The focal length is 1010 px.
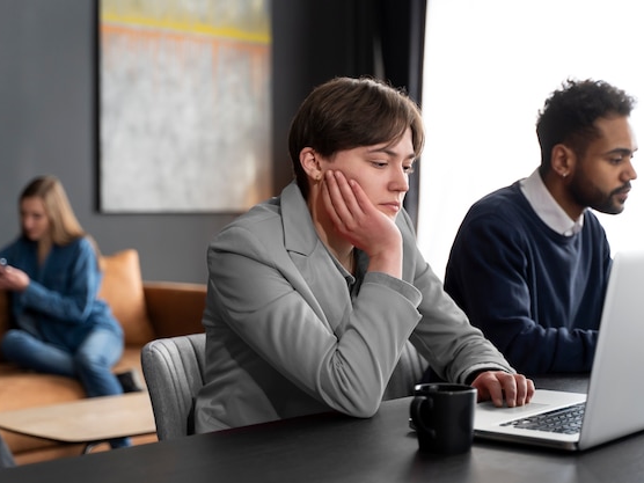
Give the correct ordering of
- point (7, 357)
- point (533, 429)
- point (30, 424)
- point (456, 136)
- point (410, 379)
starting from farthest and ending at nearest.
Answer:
point (456, 136) > point (7, 357) > point (30, 424) > point (410, 379) > point (533, 429)

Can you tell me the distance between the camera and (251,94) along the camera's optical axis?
553 cm

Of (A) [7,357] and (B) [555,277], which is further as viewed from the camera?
(A) [7,357]

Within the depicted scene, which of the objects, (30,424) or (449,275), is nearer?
(449,275)

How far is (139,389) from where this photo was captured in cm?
408

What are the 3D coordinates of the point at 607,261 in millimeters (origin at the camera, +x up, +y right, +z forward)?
(-50, 726, 2572)

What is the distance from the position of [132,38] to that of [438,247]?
6.11 feet

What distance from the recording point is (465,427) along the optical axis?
50.5 inches

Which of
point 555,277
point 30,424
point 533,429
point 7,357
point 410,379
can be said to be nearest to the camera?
point 533,429

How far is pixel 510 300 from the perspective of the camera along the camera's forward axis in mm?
2230

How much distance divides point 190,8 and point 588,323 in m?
3.37

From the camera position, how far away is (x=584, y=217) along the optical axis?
8.49ft

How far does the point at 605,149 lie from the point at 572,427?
4.10ft

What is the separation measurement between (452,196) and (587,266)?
103 inches

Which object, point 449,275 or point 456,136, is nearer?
point 449,275

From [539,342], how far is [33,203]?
9.19 ft

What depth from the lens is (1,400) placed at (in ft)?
12.4

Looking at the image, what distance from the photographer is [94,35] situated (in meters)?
5.04

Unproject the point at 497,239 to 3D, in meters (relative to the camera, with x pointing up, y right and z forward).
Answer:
(0.01, 0.40, 2.31)

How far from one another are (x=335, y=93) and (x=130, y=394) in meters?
2.21

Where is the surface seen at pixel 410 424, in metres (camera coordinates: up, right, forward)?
(-0.26, 0.13, 1.44)

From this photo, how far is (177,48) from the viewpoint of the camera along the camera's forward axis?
5243 millimetres

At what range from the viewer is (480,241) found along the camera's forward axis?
7.60ft
